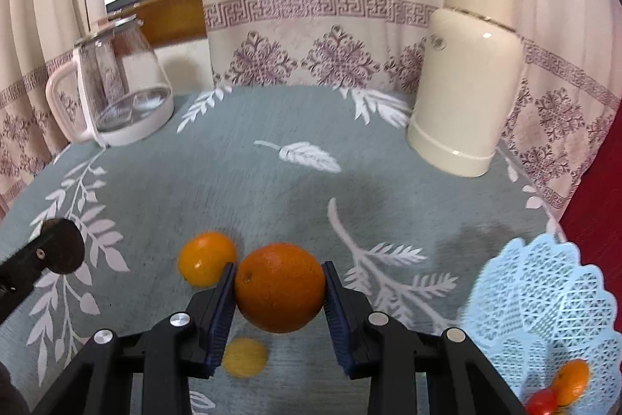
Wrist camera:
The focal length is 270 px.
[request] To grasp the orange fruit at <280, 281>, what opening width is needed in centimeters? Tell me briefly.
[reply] Looks like 3.6 cm.
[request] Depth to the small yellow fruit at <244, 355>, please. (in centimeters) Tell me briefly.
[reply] The depth is 13.5 cm.
